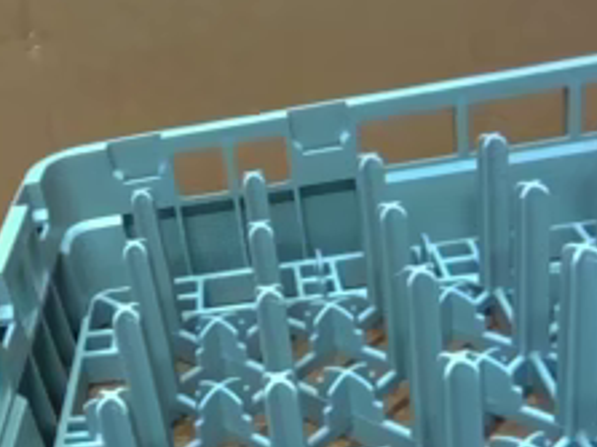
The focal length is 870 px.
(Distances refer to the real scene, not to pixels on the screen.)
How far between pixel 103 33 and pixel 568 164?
0.289 metres

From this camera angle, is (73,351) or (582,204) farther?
(582,204)

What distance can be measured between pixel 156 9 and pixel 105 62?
4.9cm

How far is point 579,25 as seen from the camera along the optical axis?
58.8 centimetres

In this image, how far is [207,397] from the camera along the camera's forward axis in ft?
1.212

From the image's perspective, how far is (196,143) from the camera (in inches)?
17.69

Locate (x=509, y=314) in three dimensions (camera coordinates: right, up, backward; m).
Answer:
(0.094, -0.043, -0.436)

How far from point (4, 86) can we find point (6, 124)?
0.027 metres

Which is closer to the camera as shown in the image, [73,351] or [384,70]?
[73,351]

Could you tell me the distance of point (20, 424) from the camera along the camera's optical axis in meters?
0.320

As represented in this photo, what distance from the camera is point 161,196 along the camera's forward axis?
460 millimetres

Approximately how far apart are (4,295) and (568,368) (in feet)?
0.694

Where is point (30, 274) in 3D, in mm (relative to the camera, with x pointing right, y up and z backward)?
(-120, -23, -379)

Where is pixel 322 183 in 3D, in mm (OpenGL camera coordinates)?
(10, 20, -465)

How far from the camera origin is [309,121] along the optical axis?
453 millimetres

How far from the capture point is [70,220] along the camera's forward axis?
44.8 centimetres

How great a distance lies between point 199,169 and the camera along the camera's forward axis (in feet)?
1.658

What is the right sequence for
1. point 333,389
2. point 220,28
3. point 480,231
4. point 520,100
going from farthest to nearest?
point 220,28 > point 520,100 > point 480,231 > point 333,389

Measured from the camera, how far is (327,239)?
1.565ft

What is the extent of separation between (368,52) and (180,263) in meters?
0.203

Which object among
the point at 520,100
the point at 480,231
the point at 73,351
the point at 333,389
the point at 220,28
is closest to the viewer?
the point at 333,389

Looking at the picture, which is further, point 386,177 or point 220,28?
point 220,28

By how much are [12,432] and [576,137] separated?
312mm
